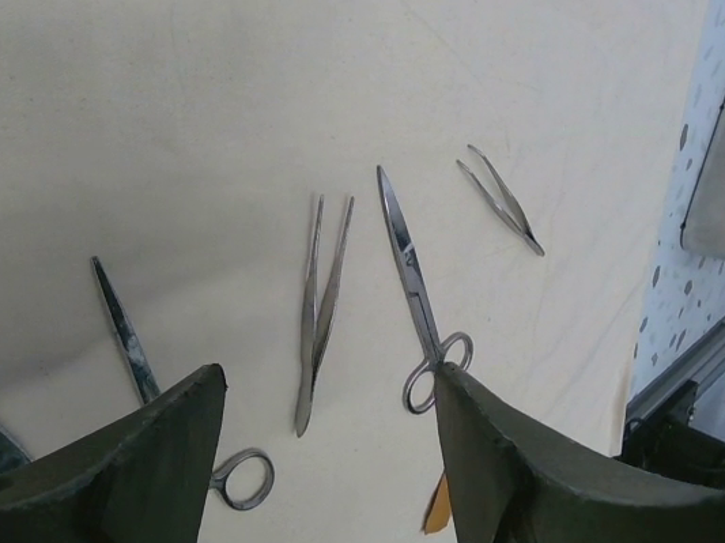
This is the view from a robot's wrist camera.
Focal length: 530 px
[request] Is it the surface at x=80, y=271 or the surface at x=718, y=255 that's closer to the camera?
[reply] surface at x=80, y=271
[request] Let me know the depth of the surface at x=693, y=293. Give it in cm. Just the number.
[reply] 54.7
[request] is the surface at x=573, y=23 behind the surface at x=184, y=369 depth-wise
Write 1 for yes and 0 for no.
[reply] 1
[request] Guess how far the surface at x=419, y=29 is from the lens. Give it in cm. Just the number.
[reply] 20.7
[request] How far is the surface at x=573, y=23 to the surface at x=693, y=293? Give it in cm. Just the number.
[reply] 39.1
